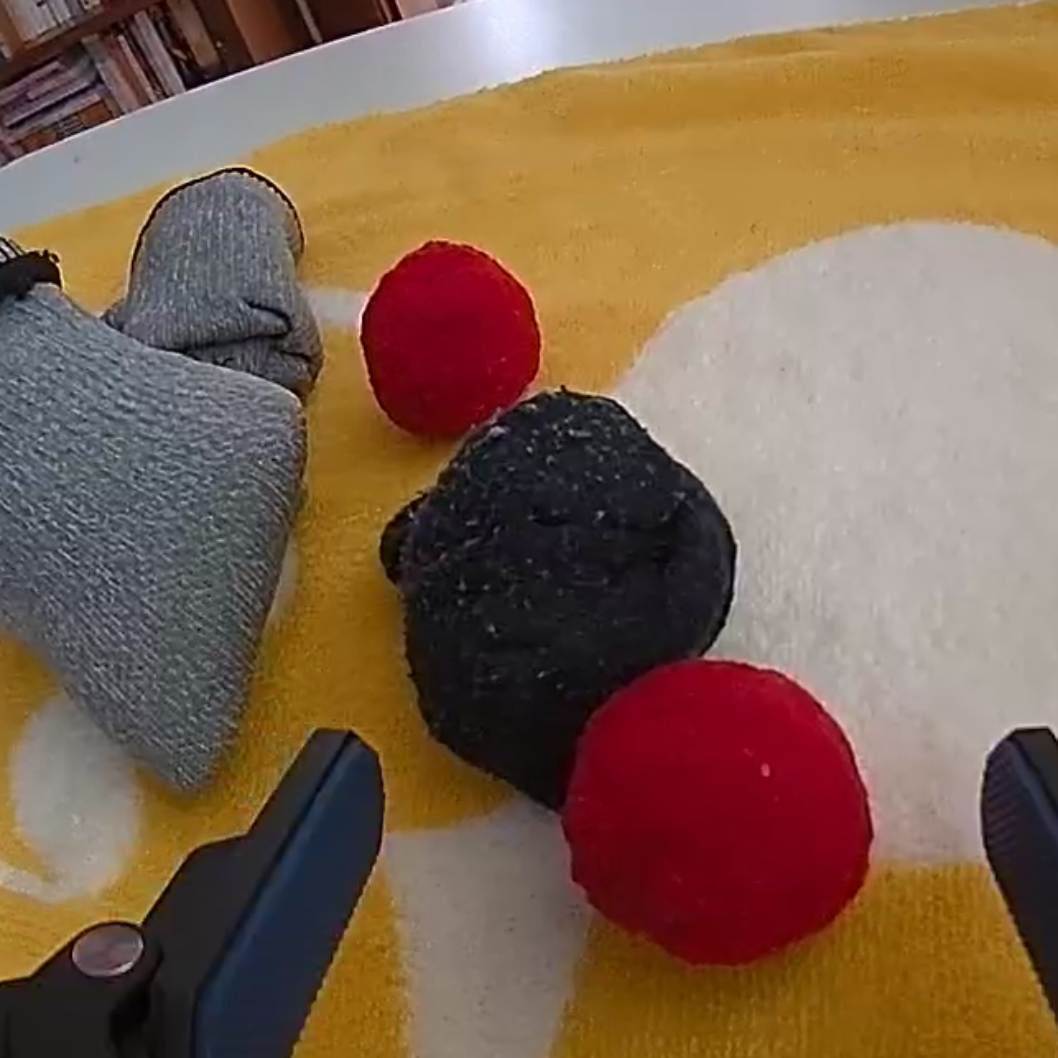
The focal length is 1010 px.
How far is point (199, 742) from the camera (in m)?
0.15
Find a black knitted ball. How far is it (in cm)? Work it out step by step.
Pixel: (566, 561)
Endpoints: (423, 718), (668, 456)
Span in pixels = sqrt((668 - 423)^2 + (718 - 456)^2) = 359 px
Actual span ≈ 5.1 cm
Distance = focal length * actual span / span in pixels = 1010 * 5.1 / 359 = 14.3 cm
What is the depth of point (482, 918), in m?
0.14
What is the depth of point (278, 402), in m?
0.18
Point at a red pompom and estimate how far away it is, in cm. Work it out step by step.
Pixel: (713, 813)
Endpoints: (568, 839), (862, 784)
Span in pixels = sqrt((862 - 568)^2 + (839 - 784)^2) = 299 px
Actual span ≈ 3.6 cm
Distance = focal length * actual span / span in pixels = 1010 * 3.6 / 299 = 12.2 cm
